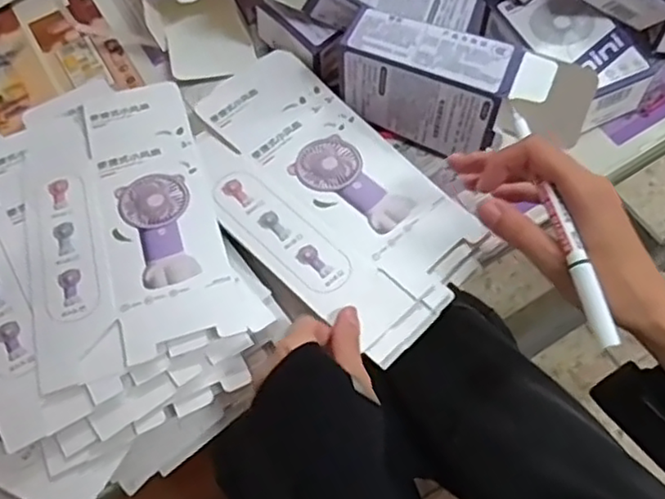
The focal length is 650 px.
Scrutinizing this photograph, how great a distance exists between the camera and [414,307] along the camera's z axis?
437mm

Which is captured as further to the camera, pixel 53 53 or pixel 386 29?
pixel 53 53

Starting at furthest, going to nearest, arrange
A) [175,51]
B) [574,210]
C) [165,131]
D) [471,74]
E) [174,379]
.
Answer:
1. [175,51]
2. [165,131]
3. [471,74]
4. [174,379]
5. [574,210]

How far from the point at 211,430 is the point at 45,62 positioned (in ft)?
1.348

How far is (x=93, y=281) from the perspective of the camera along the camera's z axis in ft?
1.486

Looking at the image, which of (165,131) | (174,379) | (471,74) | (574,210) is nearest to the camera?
(574,210)

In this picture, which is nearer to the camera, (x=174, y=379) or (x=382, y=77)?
(x=174, y=379)

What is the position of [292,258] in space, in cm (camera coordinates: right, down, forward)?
(-2.8, 0.7, 46.2)

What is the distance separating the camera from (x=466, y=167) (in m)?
0.411

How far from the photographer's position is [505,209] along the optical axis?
0.372 m

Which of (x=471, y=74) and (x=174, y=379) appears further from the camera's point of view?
(x=471, y=74)

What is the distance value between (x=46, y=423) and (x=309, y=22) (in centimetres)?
37.5

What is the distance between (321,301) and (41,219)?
0.217m

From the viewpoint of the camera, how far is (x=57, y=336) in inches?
16.90

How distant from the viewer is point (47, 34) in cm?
66.3

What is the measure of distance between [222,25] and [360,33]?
0.174 m

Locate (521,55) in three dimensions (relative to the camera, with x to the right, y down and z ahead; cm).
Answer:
(14.2, -14.6, 48.2)

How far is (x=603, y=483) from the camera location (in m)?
0.498

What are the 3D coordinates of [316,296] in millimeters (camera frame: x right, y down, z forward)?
(-11, 32, 446)

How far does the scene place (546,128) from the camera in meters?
0.481

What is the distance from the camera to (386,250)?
1.504 ft

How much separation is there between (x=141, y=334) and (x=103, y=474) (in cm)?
8.7

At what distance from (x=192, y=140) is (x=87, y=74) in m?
0.185
